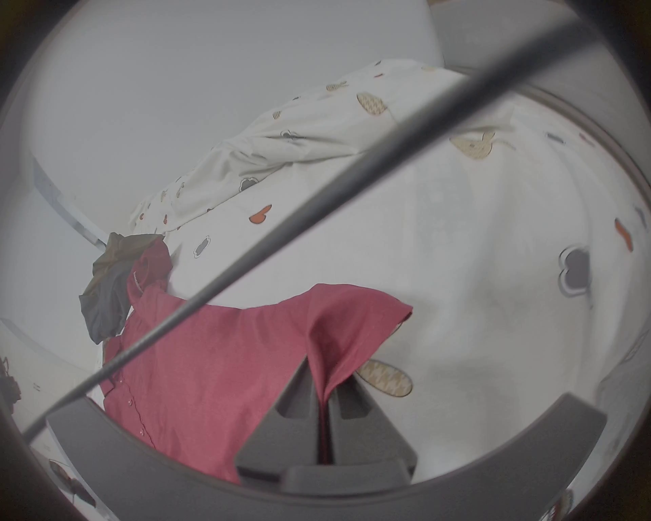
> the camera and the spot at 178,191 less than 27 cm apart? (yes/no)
No.
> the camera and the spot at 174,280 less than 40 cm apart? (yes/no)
Yes.
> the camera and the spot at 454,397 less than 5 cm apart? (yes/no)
No.
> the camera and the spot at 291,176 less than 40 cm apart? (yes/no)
Yes.
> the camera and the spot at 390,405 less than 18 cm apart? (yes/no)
Yes.
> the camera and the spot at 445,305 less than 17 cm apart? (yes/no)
Yes.
